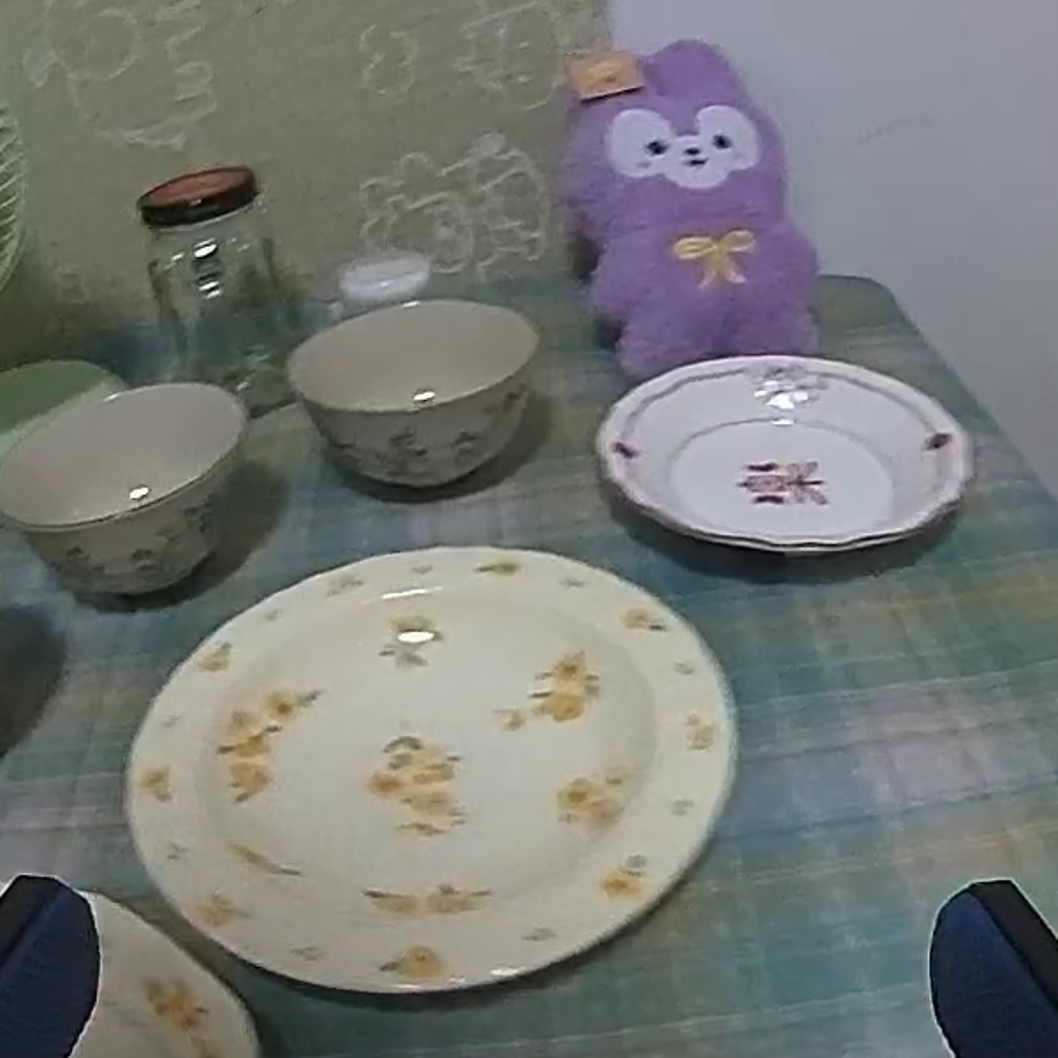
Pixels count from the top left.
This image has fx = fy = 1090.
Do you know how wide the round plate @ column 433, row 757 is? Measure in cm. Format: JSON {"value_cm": 20.7}
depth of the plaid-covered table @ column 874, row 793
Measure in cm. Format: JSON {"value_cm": 36.6}
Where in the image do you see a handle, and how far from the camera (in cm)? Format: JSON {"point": null, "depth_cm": null}
